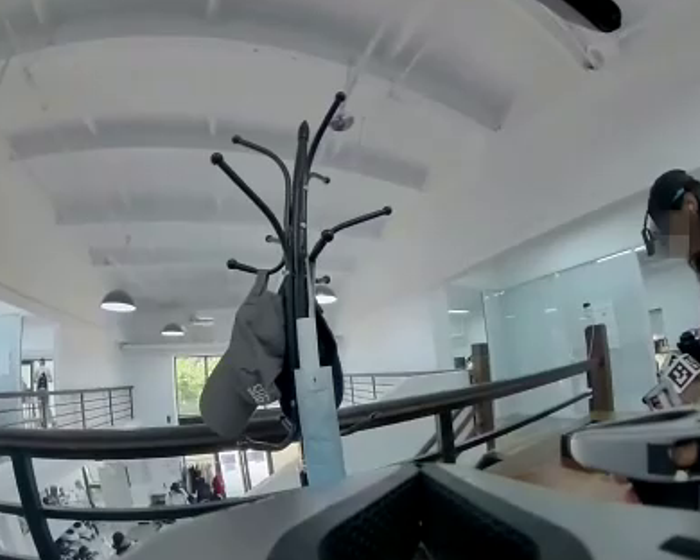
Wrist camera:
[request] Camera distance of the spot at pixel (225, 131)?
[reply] 3.120 metres
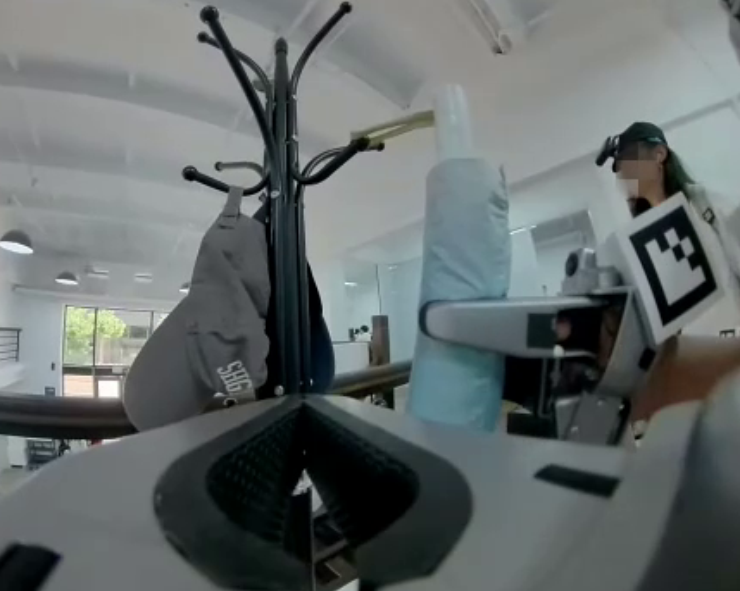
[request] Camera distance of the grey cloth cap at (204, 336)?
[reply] 0.202 metres
